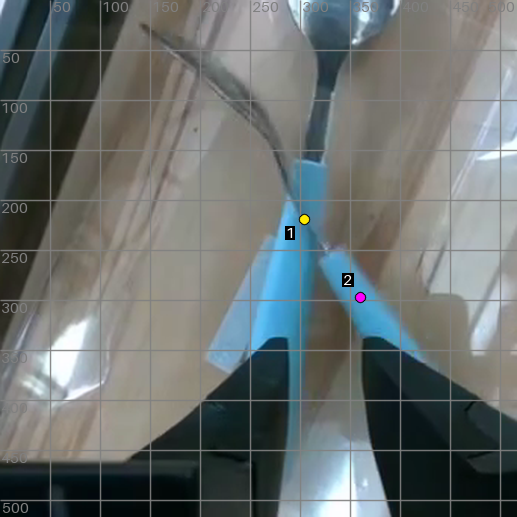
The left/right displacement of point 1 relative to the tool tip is 0.2 inches to the left.
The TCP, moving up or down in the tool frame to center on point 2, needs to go 0.6 inches up.
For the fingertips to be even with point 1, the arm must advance 0.4 inches.
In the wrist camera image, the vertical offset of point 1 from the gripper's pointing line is 1.2 inches up.
